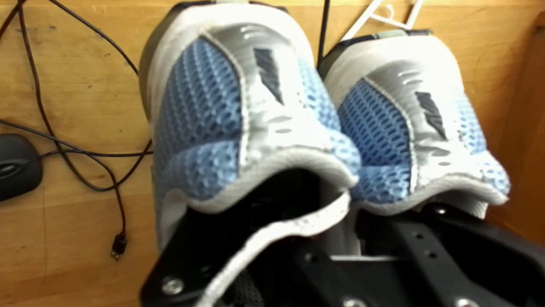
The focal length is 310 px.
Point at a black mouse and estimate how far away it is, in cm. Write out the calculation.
Position in the image: (21, 172)
Endpoints: (21, 135), (21, 194)
Size in the image = 194 - 135 = 59 px
Actual size ≈ 5.5 cm
Depth = focal length * actual size / size in the image = 310 * 5.5 / 59 = 28.9 cm
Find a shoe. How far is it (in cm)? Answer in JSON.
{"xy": [390, 75], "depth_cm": 14.1}
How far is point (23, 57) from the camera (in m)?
0.256
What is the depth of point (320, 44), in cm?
32.1
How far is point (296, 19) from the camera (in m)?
0.305
